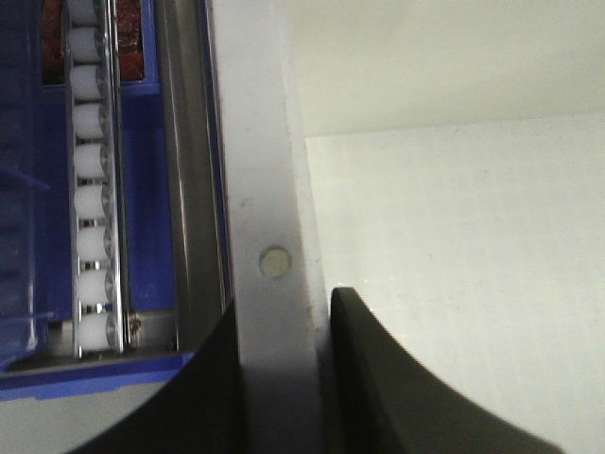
The z-distance from the camera to pixel 72,25 is 17.4 inches.
Between pixel 386,80 and pixel 271,151, the one closer to the camera is pixel 271,151.
The camera sees pixel 282,173 at a depth of 3.9 inches.
The distance between the lens and pixel 265,358 is 3.5 inches.
Pixel 563,419 appears at a camera distance of 11.8 inches.
Pixel 586,238 sits 12.9 inches from the camera.
